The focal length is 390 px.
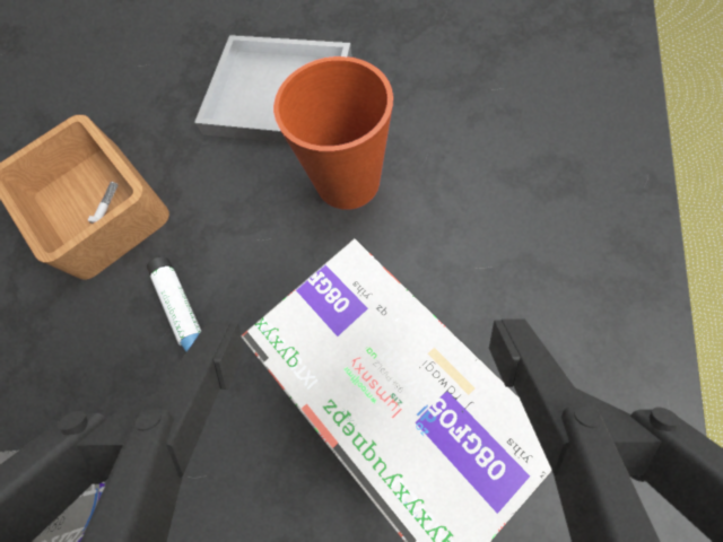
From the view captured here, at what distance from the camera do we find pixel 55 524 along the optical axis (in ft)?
0.628

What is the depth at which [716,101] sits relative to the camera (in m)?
1.406

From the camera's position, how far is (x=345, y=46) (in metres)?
0.333

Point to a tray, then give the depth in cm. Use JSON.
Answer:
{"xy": [255, 85], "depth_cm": 34.1}

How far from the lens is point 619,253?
265mm

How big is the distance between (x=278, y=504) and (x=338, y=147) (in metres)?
0.207

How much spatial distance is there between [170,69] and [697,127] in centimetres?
172.1

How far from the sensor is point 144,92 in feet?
1.156

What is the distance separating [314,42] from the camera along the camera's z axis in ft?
1.108

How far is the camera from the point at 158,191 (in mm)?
313

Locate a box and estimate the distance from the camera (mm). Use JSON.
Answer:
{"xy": [401, 402], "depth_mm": 154}

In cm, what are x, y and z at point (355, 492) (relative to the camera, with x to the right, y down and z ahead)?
(-0.4, 12.8, 22.7)

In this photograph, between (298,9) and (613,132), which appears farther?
(298,9)

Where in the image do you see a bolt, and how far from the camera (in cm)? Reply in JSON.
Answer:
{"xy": [104, 203], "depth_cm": 30.0}

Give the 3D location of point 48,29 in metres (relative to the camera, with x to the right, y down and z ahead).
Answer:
(-0.314, -0.242, 0.393)

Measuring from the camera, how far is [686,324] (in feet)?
0.806

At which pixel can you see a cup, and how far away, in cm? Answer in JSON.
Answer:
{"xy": [337, 117], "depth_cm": 27.4}

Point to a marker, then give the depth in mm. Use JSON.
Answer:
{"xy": [174, 300], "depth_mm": 262}

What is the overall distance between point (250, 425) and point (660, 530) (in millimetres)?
236

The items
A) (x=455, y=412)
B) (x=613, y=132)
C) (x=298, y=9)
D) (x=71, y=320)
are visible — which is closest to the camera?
(x=455, y=412)

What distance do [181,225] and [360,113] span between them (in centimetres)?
15.9

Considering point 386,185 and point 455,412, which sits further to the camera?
point 386,185
